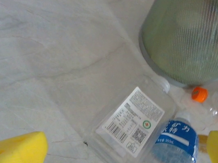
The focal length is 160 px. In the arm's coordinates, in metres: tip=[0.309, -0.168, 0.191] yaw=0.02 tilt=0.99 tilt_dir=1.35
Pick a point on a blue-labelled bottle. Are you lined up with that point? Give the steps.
Blue-labelled bottle: pixel (176, 144)
Spot straight below the gripper: (87, 155)
Offset right in the picture ≈ 0.114 m
Offset up in the picture ≈ 0.011 m
Picture right, in the arm's axes = (cos(yaw), sin(yaw)) = (cos(0.02), sin(0.02)) = (1.000, 0.020)
Picture up, in the arm's axes = (-sin(yaw), cos(yaw)) = (-0.020, 1.000)
Move = offset right · picture right + offset up · picture up = 0.114 · (1.000, 0.020) + 0.011 · (-0.020, 1.000) = (0.114, 0.013) m
Goal = tip + move = (0.309, -0.168) + (0.114, 0.013) = (0.423, -0.155) m
Distance to move = √(0.114² + 0.013²) = 0.115 m
Lined up (within 0.02 m)? 0.115 ≥ 0.02, so no
